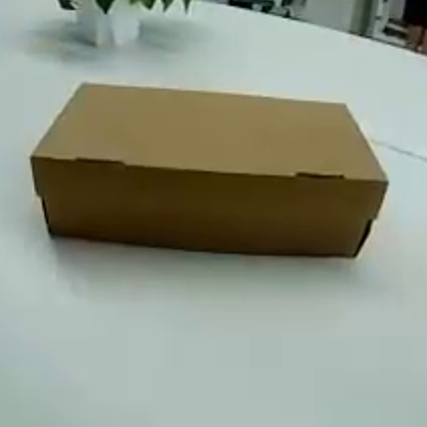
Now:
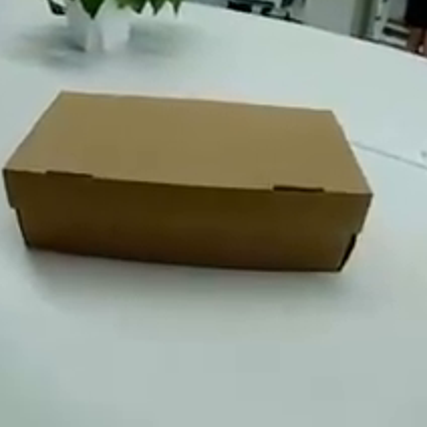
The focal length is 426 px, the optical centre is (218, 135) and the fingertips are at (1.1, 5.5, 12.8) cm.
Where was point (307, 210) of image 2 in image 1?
[326, 197]
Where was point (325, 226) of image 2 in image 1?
[343, 212]
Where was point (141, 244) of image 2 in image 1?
[165, 231]
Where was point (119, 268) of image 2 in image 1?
[142, 255]
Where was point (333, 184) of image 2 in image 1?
[351, 172]
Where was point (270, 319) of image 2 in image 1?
[291, 302]
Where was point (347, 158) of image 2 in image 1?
[363, 147]
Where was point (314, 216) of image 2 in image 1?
[333, 203]
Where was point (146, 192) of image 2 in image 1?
[174, 178]
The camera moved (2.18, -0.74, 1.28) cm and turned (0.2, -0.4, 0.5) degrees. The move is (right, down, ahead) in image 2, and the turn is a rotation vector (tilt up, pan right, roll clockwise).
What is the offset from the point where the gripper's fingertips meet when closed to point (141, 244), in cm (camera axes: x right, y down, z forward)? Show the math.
Match in image 1: (165, 231)
Lens distortion: small
Corrected for the turn = (165, 231) rotated by (-0.2, 0.4, -0.5) degrees = (169, 233)
Shift in x = 169 - 141 = 28 px
Pixels from centre = 169 - 218 = -49 px
Depth = (focal length * move right - pixels from centre * move ahead) / shift = (426 * 2.18 - (-49) * 1.28) / 28 = (928.68 - (-62.72)) / 28 = 991.4 / 28 = 35.4 cm
Right of the camera ~ -6.6 cm
Down from the camera ~ 9.4 cm
Offset = (right, down, depth) - fingertips = (-6.6, 9.4, 35.4) - (1.1, 5.5, 12.8) = (-7.7, 3.9, 22.6) cm
Between the fingers? no
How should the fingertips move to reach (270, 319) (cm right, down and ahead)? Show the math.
Match in image 1: (291, 302)
Lens distortion: large, but it has little effect on this depth
Corrected for the turn = (291, 302) rotated by (-0.2, 0.4, -0.5) degrees = (296, 303)
Shift in x = 296 - 270 = 26 px
Pixels from centre = 296 - 218 = 78 px
Depth = (focal length * move right - pixels from centre * move ahead) / shift = (426 * 2.18 - 78 * 1.28) / 26 = (928.68 - 99.84) / 26 = 828.84 / 26 = 31.9 cm
Right of the camera ~ 4.2 cm
Down from the camera ~ 14.8 cm
Offset = (right, down, depth) - fingertips = (4.2, 14.8, 31.9) - (1.1, 5.5, 12.8) = (3.1, 9.3, 19.1) cm
Between the fingers? no
